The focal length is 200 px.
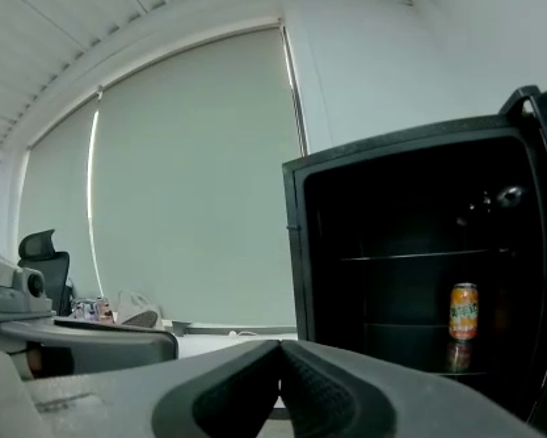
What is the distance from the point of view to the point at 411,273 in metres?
0.436

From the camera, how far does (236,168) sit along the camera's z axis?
43.19 inches

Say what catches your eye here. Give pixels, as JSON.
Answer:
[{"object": "can", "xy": [463, 312]}]

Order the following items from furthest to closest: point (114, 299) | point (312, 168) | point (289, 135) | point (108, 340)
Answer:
point (114, 299), point (289, 135), point (312, 168), point (108, 340)

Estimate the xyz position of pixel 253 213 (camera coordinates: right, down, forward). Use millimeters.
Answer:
(-105, -32, 1054)

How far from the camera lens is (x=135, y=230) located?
1198 millimetres

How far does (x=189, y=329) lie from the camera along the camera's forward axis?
1.123 m

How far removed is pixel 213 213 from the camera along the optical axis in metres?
1.097

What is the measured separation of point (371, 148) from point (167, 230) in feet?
3.958

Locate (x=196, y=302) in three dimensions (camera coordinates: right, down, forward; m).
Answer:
(-0.466, 0.489, 1.076)

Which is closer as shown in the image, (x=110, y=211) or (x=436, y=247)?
(x=436, y=247)

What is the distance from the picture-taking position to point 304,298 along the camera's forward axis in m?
0.283

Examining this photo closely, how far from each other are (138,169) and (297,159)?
136.1 cm

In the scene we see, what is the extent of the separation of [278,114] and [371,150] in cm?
99.6

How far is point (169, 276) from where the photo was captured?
3.682 ft

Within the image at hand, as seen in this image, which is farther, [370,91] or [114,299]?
[114,299]

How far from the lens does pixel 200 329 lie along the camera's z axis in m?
1.111

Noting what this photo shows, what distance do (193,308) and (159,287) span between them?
28.0 centimetres
